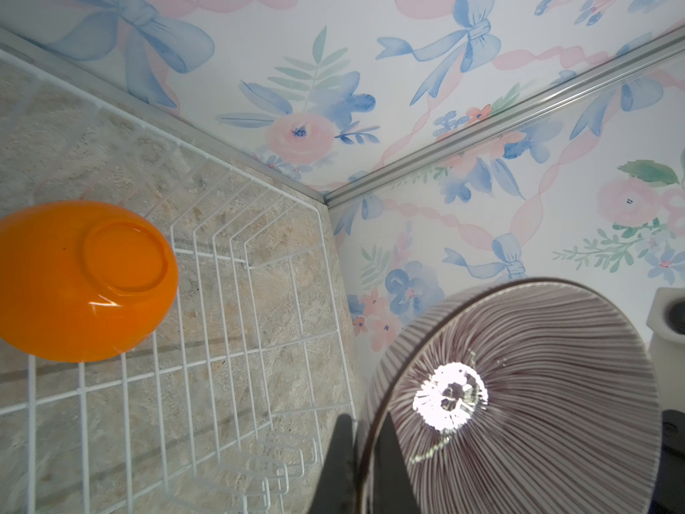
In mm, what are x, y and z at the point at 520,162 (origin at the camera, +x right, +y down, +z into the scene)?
(381, -187, 591)

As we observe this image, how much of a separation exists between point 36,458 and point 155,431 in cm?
8.0

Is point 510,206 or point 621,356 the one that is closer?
point 621,356

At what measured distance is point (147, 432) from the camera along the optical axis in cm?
26.4

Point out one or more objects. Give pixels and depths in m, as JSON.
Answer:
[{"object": "ribbed bowl", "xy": [526, 391], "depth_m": 0.128}]

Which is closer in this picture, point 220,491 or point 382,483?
point 382,483

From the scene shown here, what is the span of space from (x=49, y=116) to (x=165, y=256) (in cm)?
16.7

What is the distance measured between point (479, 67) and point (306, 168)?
0.362m

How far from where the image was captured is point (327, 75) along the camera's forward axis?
1.365 ft

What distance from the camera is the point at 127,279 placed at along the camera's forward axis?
21.2 cm

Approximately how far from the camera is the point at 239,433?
1.110 feet

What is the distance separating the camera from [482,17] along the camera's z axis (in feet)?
1.261

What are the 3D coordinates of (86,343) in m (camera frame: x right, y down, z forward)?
(-0.173, 0.055, 0.206)

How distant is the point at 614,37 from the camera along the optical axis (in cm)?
46.6

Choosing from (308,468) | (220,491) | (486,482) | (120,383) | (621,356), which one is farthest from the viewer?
(308,468)

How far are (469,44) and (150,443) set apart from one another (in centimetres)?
59.4

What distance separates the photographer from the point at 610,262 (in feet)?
1.656

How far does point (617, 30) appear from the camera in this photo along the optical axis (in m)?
0.451
